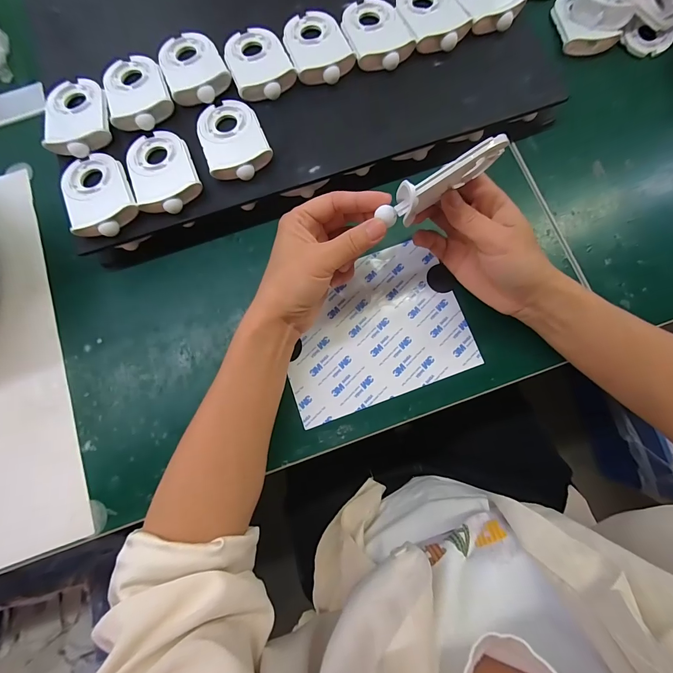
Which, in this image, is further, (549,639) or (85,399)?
(85,399)

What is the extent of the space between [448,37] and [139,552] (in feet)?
1.666

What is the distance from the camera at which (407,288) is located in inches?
12.92

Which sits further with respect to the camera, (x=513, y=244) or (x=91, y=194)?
(x=91, y=194)

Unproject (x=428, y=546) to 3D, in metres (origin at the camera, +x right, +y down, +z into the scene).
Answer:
(0.072, 0.161, 0.264)

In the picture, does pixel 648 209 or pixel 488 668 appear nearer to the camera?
pixel 488 668

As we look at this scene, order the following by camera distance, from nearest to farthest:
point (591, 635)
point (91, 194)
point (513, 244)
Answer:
point (591, 635), point (513, 244), point (91, 194)

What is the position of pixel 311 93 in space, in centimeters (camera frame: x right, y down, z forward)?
(-2.4, -24.3, 33.7)

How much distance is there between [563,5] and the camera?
1.217 feet

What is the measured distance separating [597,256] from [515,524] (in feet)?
0.851

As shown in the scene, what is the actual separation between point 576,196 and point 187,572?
0.468 metres

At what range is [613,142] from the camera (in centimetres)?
34.4

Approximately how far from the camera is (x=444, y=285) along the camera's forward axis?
326 mm

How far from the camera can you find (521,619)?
0.203 metres

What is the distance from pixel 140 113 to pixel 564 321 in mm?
422

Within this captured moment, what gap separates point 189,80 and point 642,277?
1.583ft

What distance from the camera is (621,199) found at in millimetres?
334

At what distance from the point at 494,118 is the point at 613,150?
0.453 ft

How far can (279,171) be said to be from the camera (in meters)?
0.324

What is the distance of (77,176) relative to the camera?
0.329m

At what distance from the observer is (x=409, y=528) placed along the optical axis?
39.0 cm

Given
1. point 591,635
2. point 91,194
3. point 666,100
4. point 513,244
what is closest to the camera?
point 591,635

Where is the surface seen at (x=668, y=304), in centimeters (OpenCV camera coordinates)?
(32.4, -3.1, 31.9)
